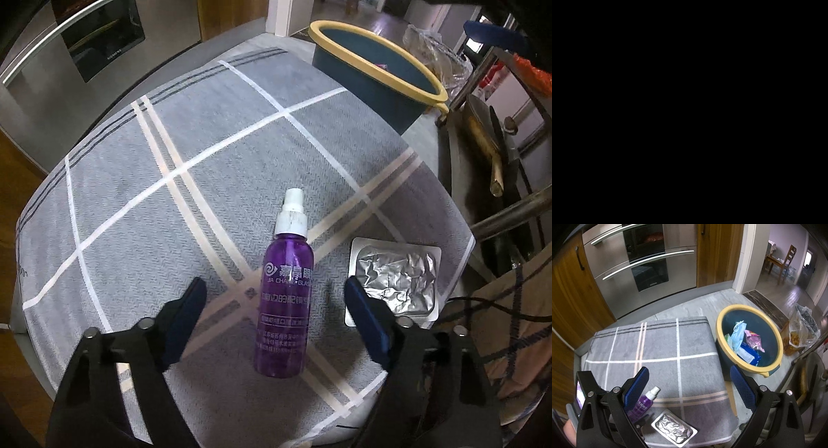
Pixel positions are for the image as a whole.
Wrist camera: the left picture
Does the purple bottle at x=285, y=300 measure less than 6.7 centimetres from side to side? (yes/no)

yes

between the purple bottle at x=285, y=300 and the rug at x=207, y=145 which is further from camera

the rug

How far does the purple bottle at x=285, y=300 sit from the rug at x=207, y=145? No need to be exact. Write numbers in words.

fifteen centimetres

